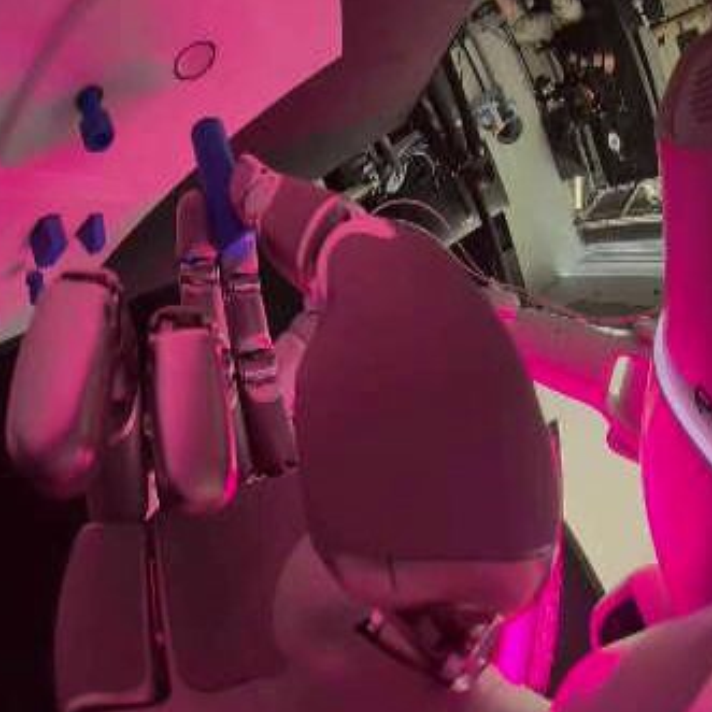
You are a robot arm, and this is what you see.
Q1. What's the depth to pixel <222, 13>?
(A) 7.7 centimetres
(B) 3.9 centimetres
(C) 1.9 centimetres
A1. A

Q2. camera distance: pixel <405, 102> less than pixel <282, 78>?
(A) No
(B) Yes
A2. A

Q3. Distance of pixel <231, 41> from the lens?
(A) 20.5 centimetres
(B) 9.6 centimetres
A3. B

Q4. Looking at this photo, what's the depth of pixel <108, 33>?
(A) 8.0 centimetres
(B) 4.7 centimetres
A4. B

